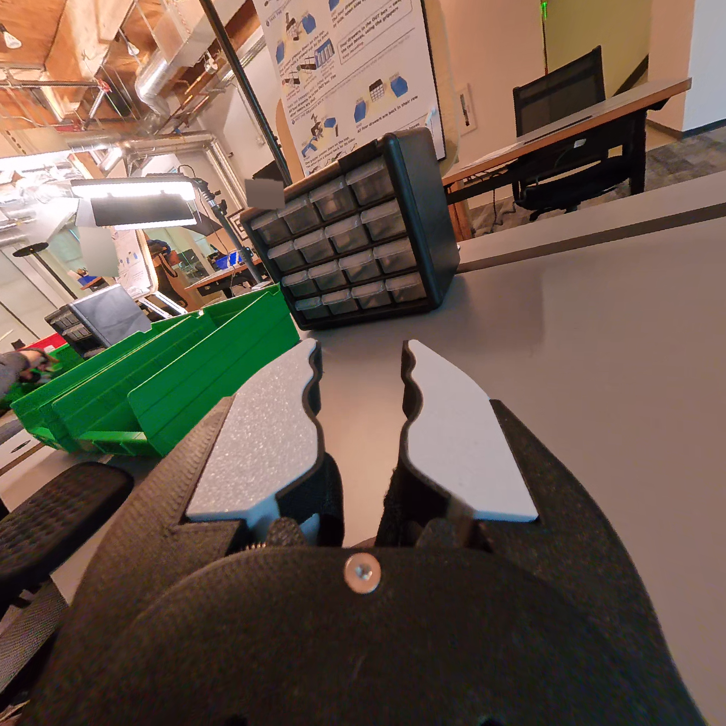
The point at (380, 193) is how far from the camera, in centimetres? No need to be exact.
The camera is 37 centimetres from the point at (380, 193).
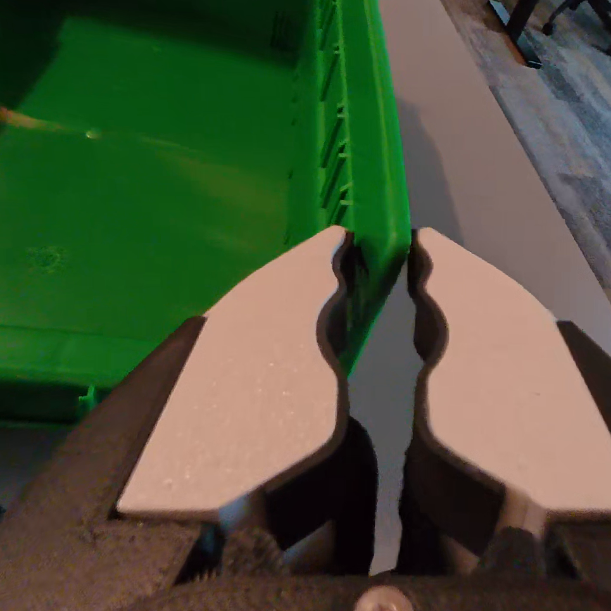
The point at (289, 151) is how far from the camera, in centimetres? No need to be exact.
The camera is 28 centimetres from the point at (289, 151).
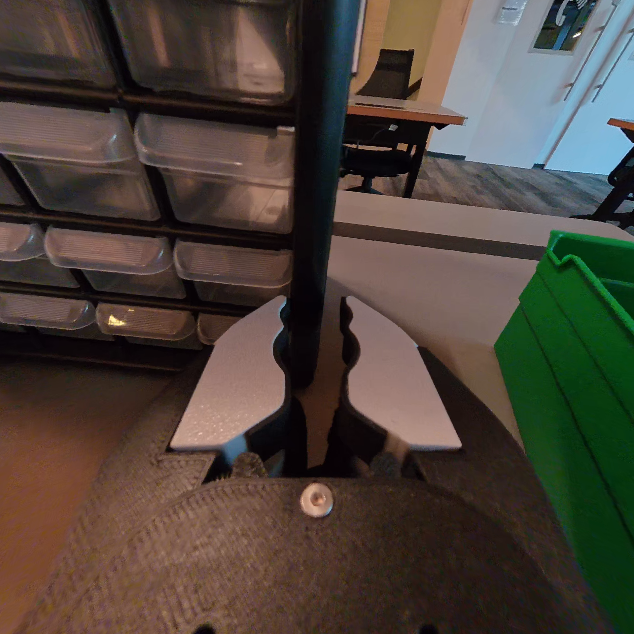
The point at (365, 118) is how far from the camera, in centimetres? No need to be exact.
The camera is 139 centimetres from the point at (365, 118).
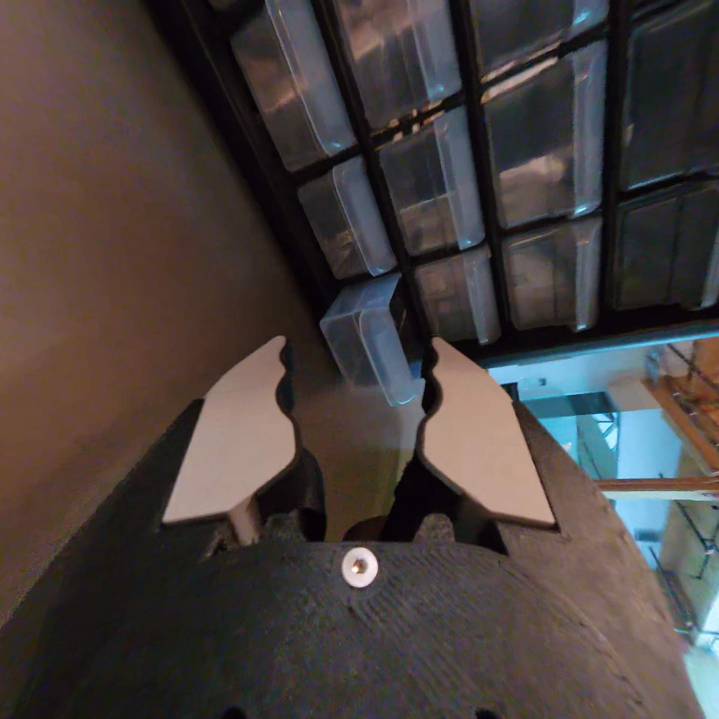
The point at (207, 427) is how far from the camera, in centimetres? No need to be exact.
The camera is 8 centimetres from the point at (207, 427).
